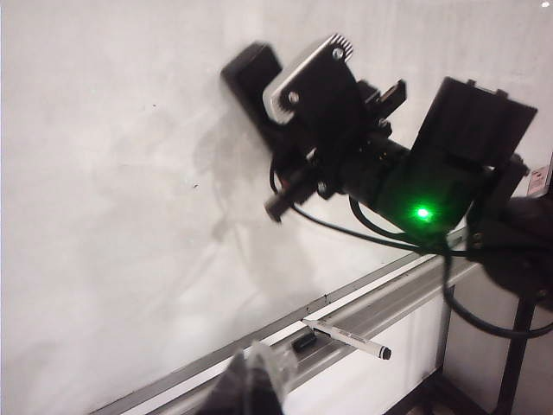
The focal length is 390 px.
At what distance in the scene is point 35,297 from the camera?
33.1 cm

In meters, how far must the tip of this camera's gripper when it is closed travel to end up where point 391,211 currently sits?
0.216

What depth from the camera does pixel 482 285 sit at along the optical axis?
1370 mm

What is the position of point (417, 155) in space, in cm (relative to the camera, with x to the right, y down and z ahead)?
(9.2, -3.7, 27.1)

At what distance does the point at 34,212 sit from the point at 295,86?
22.7 cm

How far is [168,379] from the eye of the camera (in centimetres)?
44.0

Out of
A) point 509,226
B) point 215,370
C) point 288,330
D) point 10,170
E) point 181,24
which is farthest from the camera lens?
point 288,330

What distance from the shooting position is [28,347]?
1.112ft

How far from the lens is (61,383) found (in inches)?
14.43

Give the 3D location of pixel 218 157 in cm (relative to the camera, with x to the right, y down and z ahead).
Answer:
(-6.7, -5.2, 39.7)

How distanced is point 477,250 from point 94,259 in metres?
0.313

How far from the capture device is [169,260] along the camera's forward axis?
39.9 cm

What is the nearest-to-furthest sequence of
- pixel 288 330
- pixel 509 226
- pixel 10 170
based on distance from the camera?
pixel 509 226 < pixel 10 170 < pixel 288 330

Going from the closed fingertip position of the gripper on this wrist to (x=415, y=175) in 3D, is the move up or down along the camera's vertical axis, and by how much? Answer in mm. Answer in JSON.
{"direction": "up", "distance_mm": 61}

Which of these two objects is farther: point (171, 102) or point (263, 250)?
point (263, 250)

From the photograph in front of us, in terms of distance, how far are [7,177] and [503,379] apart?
155.6cm

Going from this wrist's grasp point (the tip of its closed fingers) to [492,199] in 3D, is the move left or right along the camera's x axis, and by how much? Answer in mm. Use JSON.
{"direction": "right", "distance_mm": 147}

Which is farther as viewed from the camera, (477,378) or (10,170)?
(477,378)

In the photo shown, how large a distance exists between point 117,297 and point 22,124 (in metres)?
0.174

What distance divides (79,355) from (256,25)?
1.165 feet

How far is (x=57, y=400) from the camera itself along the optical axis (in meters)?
0.369

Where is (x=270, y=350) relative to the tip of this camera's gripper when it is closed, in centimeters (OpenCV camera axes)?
(-0.8, 14.4, 40.8)

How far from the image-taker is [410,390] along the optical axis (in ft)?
5.110

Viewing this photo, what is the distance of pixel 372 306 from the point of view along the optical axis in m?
0.610

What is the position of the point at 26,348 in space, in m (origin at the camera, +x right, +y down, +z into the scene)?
(-0.221, 0.121, 0.338)

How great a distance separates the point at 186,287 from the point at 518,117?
0.338m

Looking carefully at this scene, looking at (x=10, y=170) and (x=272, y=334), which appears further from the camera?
(x=272, y=334)
